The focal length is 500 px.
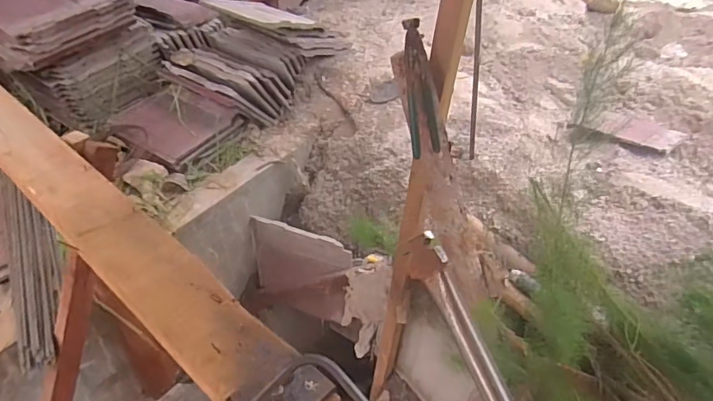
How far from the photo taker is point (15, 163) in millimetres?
1014

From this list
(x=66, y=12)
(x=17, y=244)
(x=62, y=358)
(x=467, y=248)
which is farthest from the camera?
(x=66, y=12)

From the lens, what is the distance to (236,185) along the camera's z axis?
1.61 meters

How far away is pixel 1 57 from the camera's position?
1.55 meters

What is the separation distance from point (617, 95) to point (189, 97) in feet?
5.36

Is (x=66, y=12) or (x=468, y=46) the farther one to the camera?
(x=468, y=46)

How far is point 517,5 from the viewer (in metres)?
2.30

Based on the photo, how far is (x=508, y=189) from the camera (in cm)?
138.2

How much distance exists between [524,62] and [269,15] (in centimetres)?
107.6

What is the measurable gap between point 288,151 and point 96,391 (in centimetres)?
93.4

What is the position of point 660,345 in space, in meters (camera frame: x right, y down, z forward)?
(0.677, 0.324, 1.098)

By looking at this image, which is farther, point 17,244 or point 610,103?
point 610,103

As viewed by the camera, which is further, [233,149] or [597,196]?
[233,149]

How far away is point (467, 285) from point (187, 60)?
4.301 ft

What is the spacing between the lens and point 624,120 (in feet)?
5.32

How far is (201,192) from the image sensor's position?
158.5 centimetres

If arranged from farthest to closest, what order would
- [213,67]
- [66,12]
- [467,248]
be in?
[213,67] > [66,12] > [467,248]

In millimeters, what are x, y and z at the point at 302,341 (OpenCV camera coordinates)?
(-202, 530, 1880)

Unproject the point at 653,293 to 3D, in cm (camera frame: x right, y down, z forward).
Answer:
(67.7, 21.3, 112.2)

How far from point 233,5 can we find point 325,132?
21.25 inches

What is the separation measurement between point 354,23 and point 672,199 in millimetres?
1452

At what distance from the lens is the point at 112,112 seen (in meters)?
1.79

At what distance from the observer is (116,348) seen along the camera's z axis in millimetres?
1483
